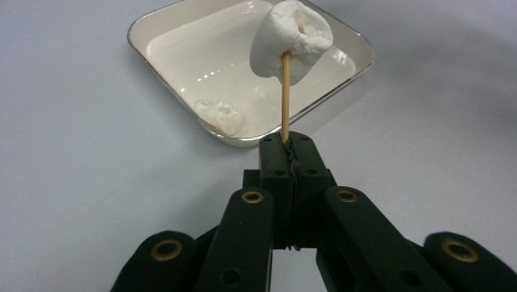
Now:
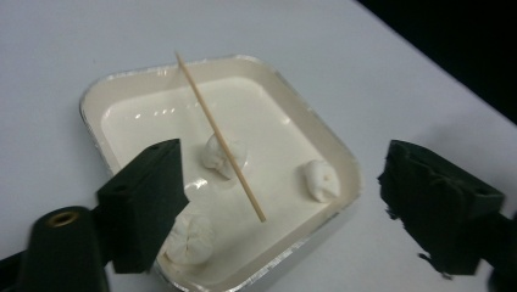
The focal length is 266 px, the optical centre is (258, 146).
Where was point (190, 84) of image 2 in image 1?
[208, 13]
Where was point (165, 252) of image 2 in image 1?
[211, 124]
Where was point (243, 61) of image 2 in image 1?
out of view
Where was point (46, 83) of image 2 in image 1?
[101, 35]
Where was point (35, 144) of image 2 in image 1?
[106, 74]
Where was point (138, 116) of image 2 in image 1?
[172, 44]
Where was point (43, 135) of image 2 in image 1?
[109, 68]
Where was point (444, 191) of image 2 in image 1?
on the gripper
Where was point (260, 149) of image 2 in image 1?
hidden
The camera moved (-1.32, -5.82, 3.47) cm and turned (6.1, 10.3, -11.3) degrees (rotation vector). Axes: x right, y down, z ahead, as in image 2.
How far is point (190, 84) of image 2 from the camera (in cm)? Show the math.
Same point in image 1: (208, 13)
Lens distortion: small
With the camera's turn undone = (208, 13) rotated by (-6.1, -10.3, 11.3) degrees = (185, 30)
Shift in y = 30 - 84 = -54 px
Pixels from centre = 30 - 146 = -116 px
Depth = (focal length × move down - pixels from centre × move ahead) / shift = (266 × (-5.82) - (-116) × 3.47) / (-54) = (-1548.12 - (-402.52)) / (-54) = -1145.6 / (-54) = 21.2 cm
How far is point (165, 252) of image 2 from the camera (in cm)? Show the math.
Same point in image 1: (211, 124)
Lens distortion: small
With the camera's turn undone = (211, 124) rotated by (-6.1, -10.3, 11.3) degrees = (163, 138)
Shift in y = 138 - 252 = -114 px
Pixels from centre = 138 - 146 = -8 px
Depth = (focal length × move down - pixels from centre × move ahead) / shift = (266 × (-5.82) - (-8) × 3.47) / (-114) = (-1548.12 - (-27.76)) / (-114) = -1520.36 / (-114) = 13.3 cm
